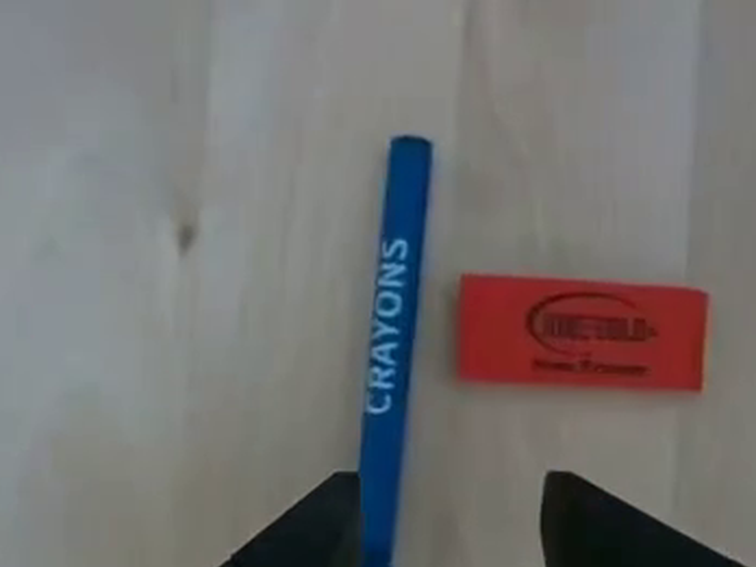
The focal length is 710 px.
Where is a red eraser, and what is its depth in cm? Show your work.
Location: (555, 331)
Opposite edges: (460, 326), (705, 339)
Span in pixels = sqrt((705 - 460)^2 + (339 - 326)^2) = 245 px
Physical span ≈ 4.7 cm
Depth = focal length * physical span / span in pixels = 710 * 4.7 / 245 = 13.6 cm
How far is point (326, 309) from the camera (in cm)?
13.2
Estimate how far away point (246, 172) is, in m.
0.130
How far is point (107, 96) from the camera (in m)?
0.128
